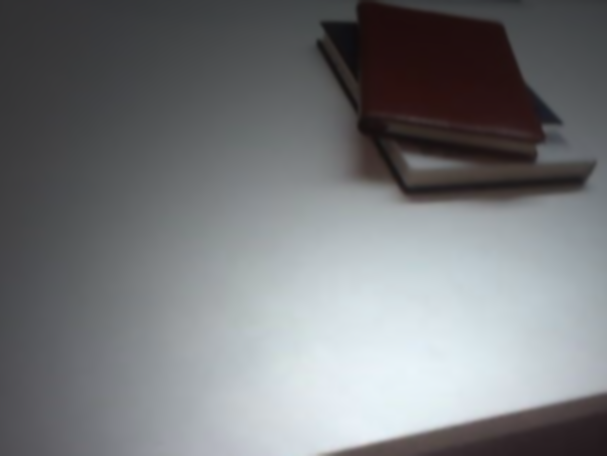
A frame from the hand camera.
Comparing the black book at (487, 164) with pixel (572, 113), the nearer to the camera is the black book at (487, 164).
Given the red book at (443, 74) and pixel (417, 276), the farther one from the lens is the red book at (443, 74).
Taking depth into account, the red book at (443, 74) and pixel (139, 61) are 27 centimeters apart.
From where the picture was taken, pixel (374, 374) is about 36 centimeters away.
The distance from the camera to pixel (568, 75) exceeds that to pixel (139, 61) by 11 centimeters.
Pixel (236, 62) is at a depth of 61 centimeters.
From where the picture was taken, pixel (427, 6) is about 78 centimeters away.
